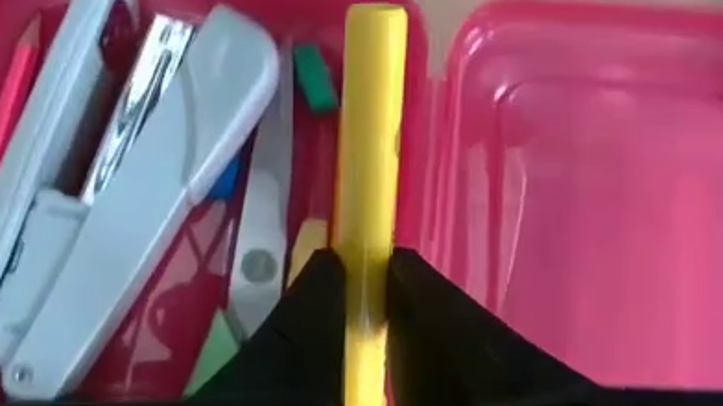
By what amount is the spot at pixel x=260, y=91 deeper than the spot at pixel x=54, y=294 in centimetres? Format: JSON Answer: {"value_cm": 2.0}
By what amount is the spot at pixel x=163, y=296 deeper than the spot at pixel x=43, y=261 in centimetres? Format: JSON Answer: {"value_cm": 2.9}
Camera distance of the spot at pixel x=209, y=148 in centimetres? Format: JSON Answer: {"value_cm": 14.8}
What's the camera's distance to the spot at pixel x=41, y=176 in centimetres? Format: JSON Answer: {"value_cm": 14.1}
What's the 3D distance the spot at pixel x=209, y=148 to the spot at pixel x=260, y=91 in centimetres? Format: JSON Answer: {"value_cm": 2.1}
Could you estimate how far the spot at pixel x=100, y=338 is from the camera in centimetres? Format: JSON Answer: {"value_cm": 13.8}
